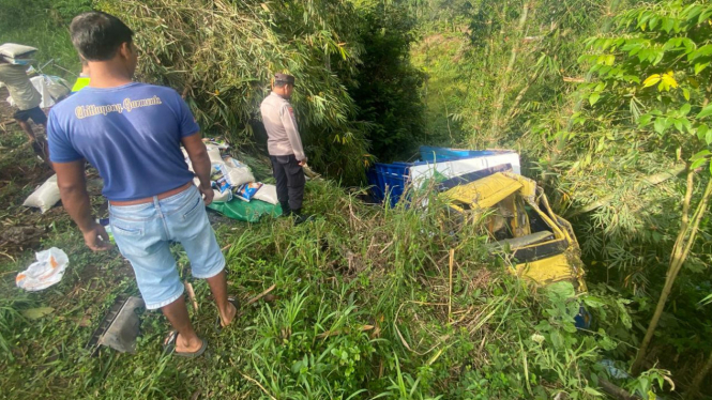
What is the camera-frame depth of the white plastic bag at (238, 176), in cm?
356.8
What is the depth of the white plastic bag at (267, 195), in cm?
355.9
